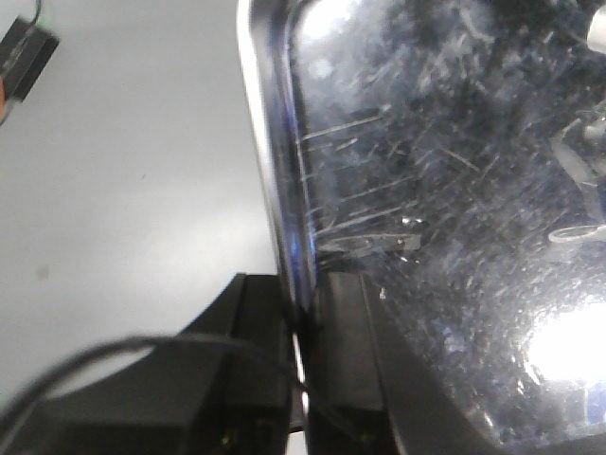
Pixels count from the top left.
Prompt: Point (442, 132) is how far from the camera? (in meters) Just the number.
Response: 0.137

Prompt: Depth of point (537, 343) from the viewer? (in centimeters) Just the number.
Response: 15.0

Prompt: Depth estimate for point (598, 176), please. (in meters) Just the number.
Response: 0.142

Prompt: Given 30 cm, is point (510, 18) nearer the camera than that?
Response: Yes

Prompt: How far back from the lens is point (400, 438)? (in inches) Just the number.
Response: 2.5

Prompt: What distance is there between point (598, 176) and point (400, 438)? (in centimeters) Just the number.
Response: 11.9

